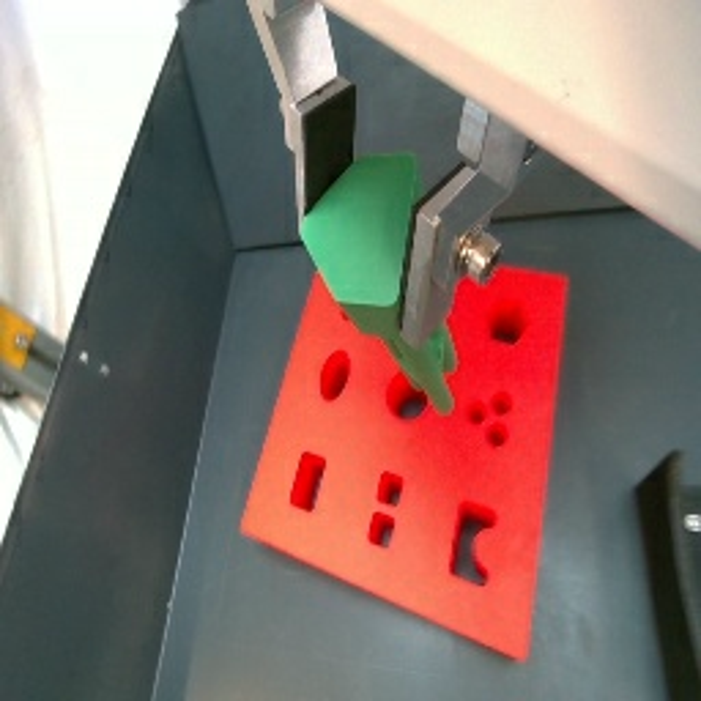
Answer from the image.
The surface at (x=529, y=108) has a depth from the camera of 67 millimeters.
The surface at (x=390, y=447) has a depth from the camera of 355 millimeters.
The surface at (x=308, y=603) has a depth from the camera of 378 millimeters.
